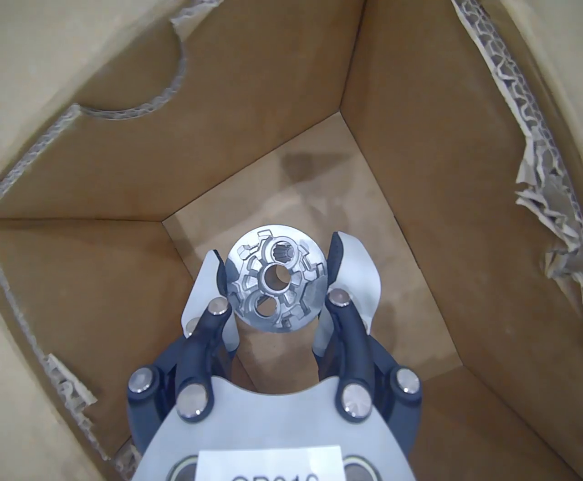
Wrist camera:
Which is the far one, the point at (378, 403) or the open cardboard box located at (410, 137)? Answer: open cardboard box located at (410, 137)
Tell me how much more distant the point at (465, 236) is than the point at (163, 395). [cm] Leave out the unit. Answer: 4.9
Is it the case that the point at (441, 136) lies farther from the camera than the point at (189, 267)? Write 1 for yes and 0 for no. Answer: 0
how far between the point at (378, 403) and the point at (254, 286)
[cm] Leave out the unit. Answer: 6.6
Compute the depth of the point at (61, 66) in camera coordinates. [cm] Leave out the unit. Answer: 6.8
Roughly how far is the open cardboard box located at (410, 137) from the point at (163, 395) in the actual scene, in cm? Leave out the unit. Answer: 16.8
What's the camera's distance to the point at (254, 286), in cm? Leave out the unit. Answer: 10.8
